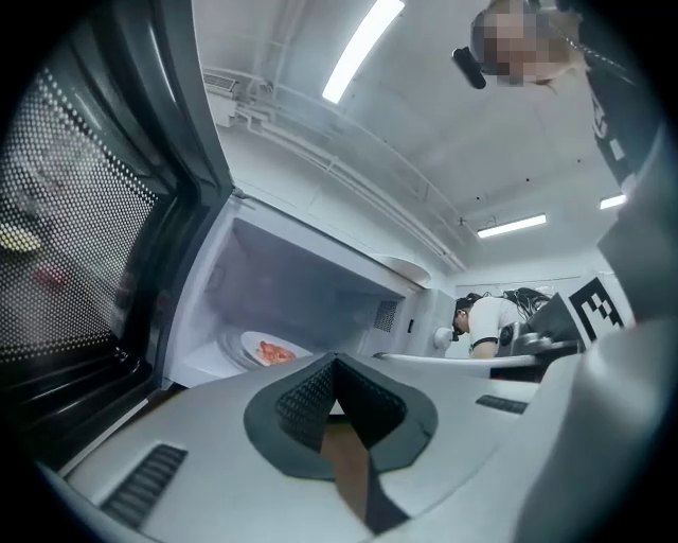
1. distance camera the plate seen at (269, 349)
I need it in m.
0.228 m
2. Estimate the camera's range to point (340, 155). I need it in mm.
2250 mm
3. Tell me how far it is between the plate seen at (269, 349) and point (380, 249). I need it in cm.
275.5 cm
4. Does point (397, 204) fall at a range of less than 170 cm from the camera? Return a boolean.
False
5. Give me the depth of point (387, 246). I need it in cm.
285.8 cm
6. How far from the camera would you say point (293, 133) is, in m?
1.933 m
